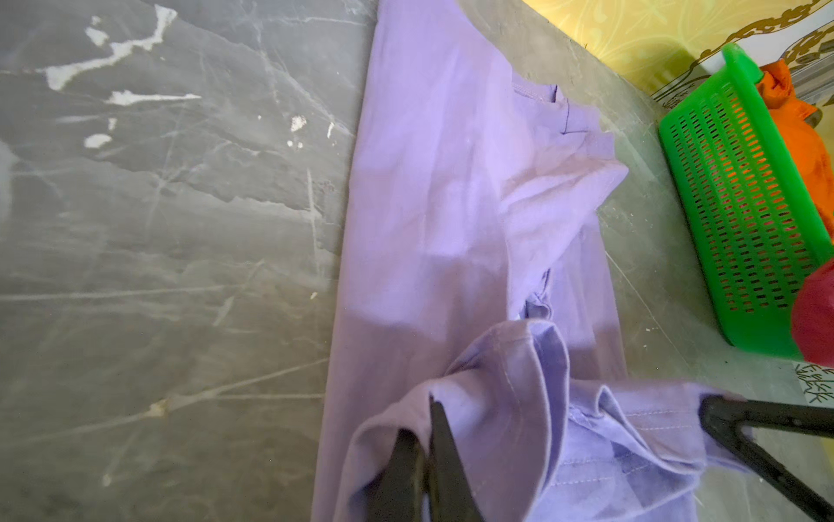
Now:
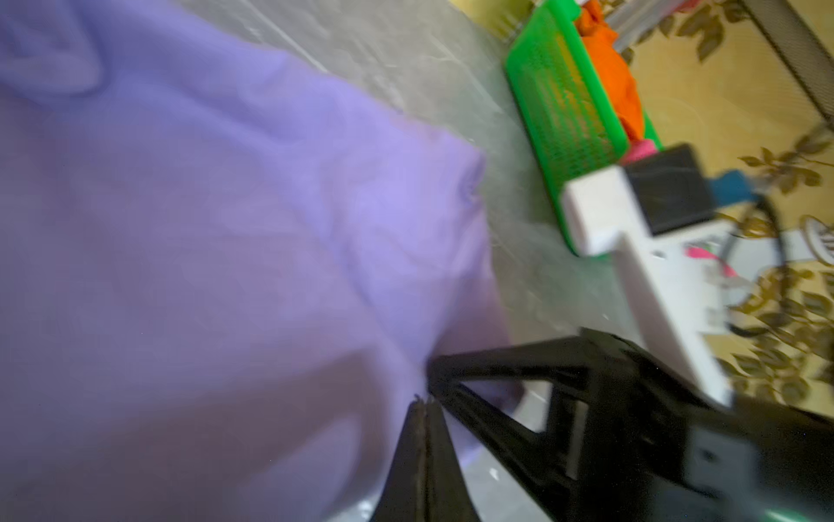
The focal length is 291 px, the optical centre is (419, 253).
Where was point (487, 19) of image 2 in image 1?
[639, 76]
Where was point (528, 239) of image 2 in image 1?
[683, 323]
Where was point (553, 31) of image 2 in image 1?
[732, 105]
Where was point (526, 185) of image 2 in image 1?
[680, 261]
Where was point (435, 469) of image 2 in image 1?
on the gripper
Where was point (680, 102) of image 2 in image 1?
out of view
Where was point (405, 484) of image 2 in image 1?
on the gripper
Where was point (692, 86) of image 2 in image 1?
out of view
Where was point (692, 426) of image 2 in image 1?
out of view
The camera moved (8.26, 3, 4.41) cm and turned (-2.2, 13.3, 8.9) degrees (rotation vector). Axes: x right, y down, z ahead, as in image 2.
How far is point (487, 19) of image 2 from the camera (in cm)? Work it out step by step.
In image 1: (639, 76)
Lens distortion: small, but non-square pixels can throw off triangulation
Depth by eye ≈ 48.0 cm
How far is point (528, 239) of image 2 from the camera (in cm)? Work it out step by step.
In image 1: (683, 323)
Lens distortion: small
Corrected for the turn = (683, 323) rotated by (2.2, -13.3, -8.9) degrees = (584, 271)
Parallax in x = 584 - 528 = 56 px
Pixels from centre = 584 - 419 = 165 px
Depth = (focal length · move right - pixels from centre · move ahead) / parallax = (291 · 8.26 - 165 · 4.41) / 56 = (2403.66 - 727.65) / 56 = 1676.01 / 56 = 29.9 cm
